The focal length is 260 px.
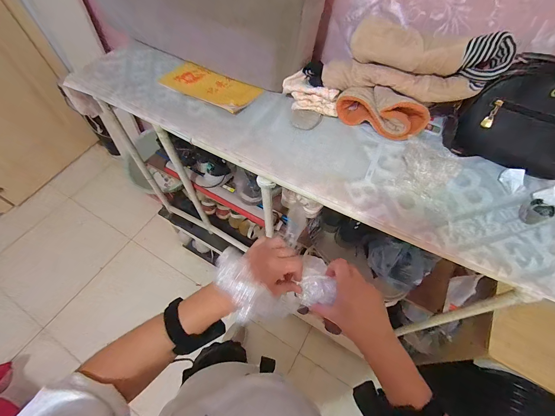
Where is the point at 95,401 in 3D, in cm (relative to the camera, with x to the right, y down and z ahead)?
(-19.4, 20.7, 28.1)

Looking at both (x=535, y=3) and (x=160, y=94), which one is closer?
(x=535, y=3)

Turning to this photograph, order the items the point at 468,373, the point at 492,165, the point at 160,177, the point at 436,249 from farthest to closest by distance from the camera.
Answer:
1. the point at 160,177
2. the point at 468,373
3. the point at 492,165
4. the point at 436,249

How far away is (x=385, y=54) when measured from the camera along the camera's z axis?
521 millimetres

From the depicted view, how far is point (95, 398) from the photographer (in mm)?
284

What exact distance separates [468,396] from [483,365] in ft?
0.342

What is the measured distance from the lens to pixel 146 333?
1.186 feet

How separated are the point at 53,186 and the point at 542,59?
2.344m

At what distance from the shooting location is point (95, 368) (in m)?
0.327

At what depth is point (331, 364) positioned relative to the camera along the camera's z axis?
49.62 inches

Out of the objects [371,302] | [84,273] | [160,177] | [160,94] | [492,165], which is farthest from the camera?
[84,273]

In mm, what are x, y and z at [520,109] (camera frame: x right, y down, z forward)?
(472, -191, 511)

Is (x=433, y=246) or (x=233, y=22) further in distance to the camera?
(x=233, y=22)

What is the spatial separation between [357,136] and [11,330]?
2.052 m

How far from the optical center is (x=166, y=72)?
29.31 inches

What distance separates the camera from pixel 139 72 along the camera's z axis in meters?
0.732

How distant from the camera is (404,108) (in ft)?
1.804

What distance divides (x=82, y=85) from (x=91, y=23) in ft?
2.258

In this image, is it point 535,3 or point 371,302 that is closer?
point 371,302

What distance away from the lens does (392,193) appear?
519 millimetres

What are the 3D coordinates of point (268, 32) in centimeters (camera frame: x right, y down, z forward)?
(-2.0, -39.6, 59.3)

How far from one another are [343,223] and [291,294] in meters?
0.464

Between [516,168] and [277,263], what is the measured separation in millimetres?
552
